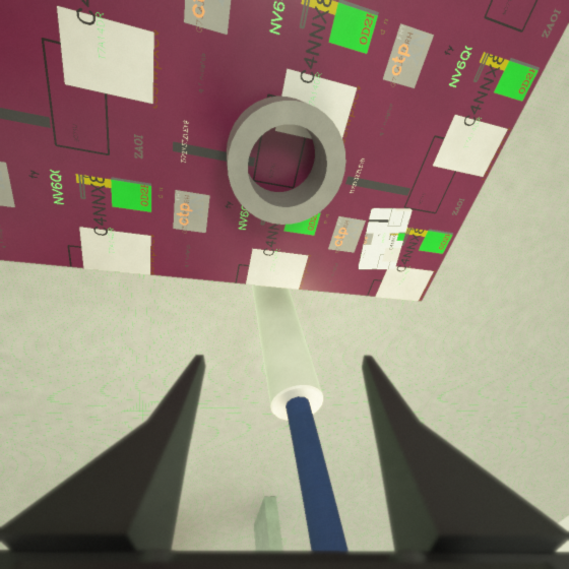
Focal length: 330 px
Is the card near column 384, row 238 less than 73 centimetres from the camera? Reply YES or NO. YES
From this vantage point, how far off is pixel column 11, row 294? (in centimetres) 128.8 centimetres
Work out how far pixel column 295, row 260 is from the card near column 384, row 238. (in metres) 0.119 metres
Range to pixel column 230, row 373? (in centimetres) 172.3 centimetres
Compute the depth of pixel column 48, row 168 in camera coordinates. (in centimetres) 32.3 centimetres
